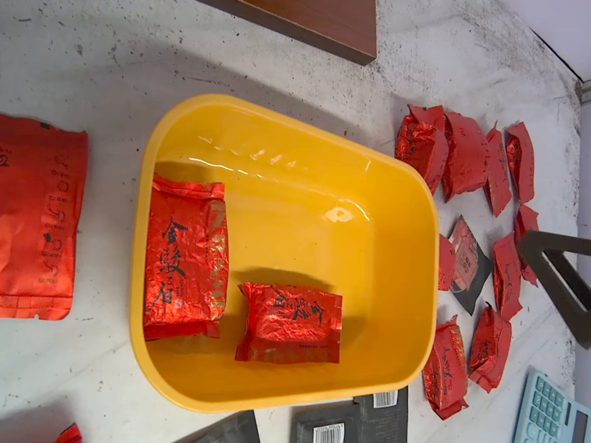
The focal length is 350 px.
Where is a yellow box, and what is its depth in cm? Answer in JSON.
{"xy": [331, 208], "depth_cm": 31.9}
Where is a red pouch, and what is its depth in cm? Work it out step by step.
Location: (27, 160)
Opposite edges: (9, 317), (31, 119)
Span in pixels = sqrt((31 - 9)^2 + (317 - 119)^2) = 199 px
Real span: about 10.3 cm
Distance = focal length * real span / span in pixels = 350 * 10.3 / 199 = 18.1 cm
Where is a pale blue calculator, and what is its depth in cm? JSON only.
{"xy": [552, 442], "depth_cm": 52.2}
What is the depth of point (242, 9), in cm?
26.8
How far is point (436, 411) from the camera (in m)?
0.38
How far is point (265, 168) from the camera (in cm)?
27.4
